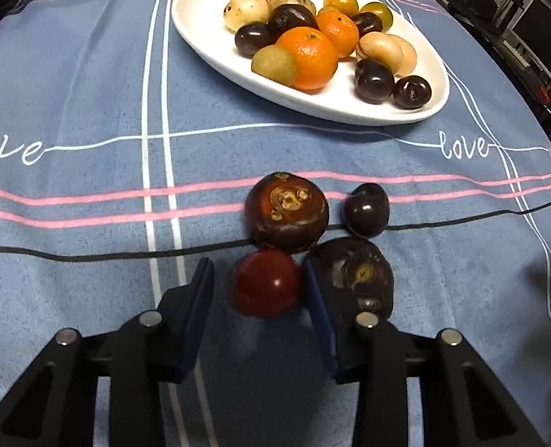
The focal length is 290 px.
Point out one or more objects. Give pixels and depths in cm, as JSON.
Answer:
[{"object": "red tomato", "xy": [267, 289], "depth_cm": 11.6}, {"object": "white oval plate", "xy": [432, 109], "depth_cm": 17.5}, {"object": "dark plum", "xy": [366, 209], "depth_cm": 14.8}]

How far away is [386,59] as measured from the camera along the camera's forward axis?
18.7 cm

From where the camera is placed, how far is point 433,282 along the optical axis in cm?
16.0

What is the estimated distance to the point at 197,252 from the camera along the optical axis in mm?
140

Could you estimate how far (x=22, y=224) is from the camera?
0.114 m

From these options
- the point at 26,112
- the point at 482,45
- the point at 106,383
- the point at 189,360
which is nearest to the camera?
the point at 189,360

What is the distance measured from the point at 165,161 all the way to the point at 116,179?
0.100 feet

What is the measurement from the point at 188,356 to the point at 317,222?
0.086 m

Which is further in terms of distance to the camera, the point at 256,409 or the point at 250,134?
the point at 250,134

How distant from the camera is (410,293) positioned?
6.10 inches

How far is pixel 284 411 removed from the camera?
11.9cm

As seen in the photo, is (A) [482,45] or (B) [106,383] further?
(A) [482,45]

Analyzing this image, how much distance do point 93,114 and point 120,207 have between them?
74mm

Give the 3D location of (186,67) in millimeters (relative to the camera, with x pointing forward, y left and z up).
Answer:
(182, 65, 113)

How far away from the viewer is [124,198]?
139 mm

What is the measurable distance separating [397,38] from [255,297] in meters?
0.248

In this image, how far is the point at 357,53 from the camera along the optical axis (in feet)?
0.651

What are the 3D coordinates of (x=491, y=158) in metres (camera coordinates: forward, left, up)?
(0.217, -0.211, 0.055)
